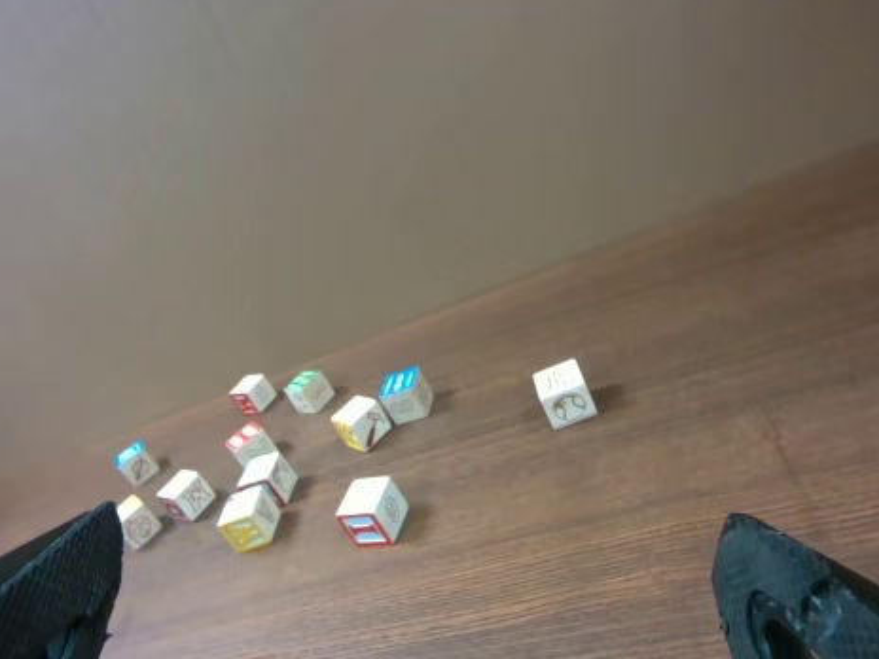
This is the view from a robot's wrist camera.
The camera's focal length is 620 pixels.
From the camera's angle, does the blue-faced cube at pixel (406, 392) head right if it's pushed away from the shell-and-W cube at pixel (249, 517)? yes
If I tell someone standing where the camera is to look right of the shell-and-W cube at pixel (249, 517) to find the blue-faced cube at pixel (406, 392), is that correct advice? yes
